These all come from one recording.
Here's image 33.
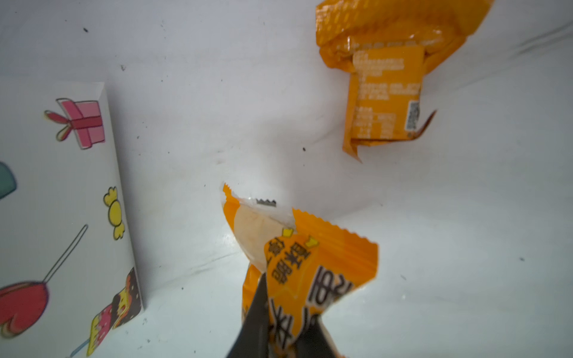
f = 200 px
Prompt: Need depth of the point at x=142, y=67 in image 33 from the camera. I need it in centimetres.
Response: Around 15.5 centimeters.

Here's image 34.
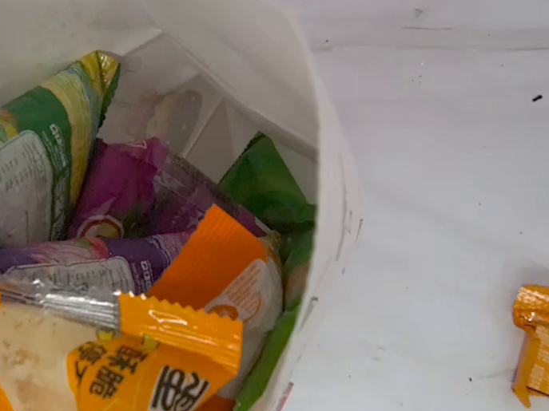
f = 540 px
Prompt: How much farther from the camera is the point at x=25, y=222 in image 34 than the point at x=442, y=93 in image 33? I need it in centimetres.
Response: 7.9 centimeters.

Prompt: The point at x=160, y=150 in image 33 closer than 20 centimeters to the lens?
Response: Yes.

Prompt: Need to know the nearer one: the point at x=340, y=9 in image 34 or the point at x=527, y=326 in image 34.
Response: The point at x=527, y=326 in image 34.

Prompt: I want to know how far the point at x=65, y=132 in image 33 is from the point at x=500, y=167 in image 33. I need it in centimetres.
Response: Around 25.1 centimeters.

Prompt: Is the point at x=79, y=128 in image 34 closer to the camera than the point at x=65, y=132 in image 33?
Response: No.

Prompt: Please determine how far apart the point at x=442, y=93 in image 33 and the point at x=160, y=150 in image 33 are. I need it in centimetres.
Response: Around 19.4 centimeters.

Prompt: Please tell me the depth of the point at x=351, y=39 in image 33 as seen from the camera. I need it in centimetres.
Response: Around 10.0 centimeters.

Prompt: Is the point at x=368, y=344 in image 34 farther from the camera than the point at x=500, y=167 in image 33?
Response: Yes.

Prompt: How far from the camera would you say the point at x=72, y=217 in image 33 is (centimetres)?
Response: Around 12.8 centimeters.

